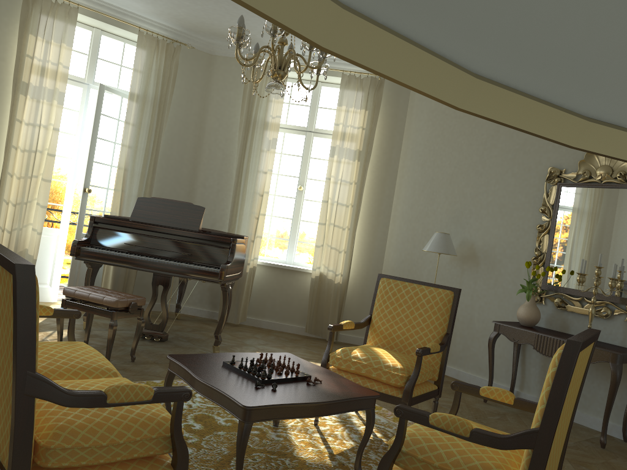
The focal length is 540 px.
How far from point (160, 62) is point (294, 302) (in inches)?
136

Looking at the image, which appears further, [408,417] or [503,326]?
[503,326]

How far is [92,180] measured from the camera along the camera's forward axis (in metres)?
6.56

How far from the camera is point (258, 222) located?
6907 millimetres

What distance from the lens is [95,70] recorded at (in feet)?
21.9

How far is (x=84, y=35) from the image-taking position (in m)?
6.57

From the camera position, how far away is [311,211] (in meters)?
7.42

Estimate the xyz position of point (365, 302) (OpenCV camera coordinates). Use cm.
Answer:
(68, 86, 700)

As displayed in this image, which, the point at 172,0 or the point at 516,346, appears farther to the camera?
the point at 172,0

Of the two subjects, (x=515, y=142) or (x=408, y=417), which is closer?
(x=408, y=417)

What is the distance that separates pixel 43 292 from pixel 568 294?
5.84 m

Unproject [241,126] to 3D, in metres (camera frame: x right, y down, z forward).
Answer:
(-0.93, -1.41, 7.05)

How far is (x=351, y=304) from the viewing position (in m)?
7.02

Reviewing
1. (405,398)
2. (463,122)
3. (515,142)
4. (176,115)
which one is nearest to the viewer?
(405,398)

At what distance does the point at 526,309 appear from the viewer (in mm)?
5028

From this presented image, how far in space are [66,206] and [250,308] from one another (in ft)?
8.53

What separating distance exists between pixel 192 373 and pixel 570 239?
152 inches

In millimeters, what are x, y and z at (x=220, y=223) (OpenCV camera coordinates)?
(-1244, -159, 7232)

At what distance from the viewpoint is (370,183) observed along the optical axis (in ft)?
23.1

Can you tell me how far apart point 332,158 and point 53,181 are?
3.40 meters

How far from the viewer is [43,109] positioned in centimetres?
595

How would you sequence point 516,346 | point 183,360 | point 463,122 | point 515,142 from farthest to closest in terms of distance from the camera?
point 463,122
point 515,142
point 516,346
point 183,360

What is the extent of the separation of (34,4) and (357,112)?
12.5 feet
